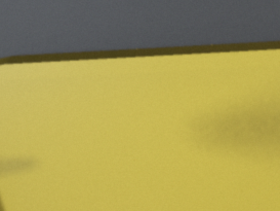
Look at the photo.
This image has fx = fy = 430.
Operator: In this picture, how far from the camera is the tray near (242, 184) (cm)? Digits only.
Robot: 22.8
Operator: Pixel (56, 208) or pixel (219, 75): which one is farther away from the camera?
Robot: pixel (56, 208)
Operator: Between pixel (170, 203) and the tray near (242, 184), how far is it (cm)? Digits only.
Robot: 4.1
